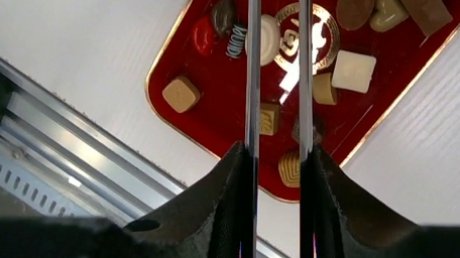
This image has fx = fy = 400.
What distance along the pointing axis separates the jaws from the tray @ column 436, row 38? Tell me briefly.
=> 0.13 meters forward.
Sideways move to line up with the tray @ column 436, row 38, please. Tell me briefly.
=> 0.11 meters right, roughly.
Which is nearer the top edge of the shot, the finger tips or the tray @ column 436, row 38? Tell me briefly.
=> The tray @ column 436, row 38 is closer to the top edge than the finger tips.
